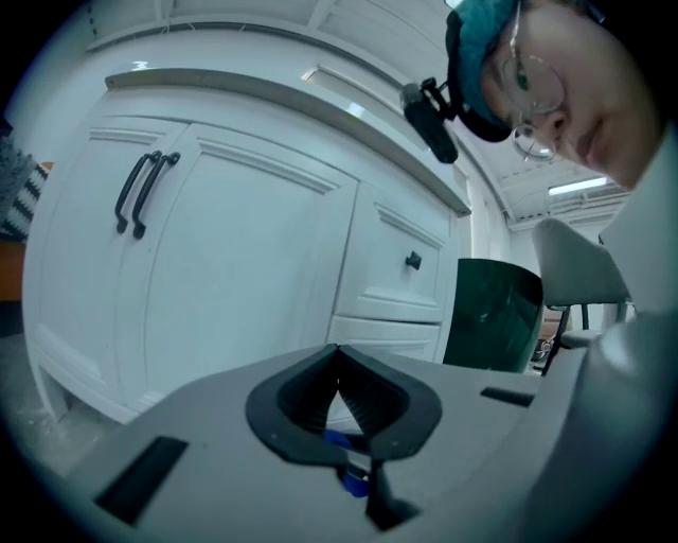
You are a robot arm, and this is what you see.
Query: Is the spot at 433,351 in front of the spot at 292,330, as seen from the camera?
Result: No.
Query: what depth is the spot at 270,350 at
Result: 19.1 centimetres.
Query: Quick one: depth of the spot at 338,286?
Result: 23.4 centimetres.
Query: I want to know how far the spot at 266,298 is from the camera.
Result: 19.4 centimetres.
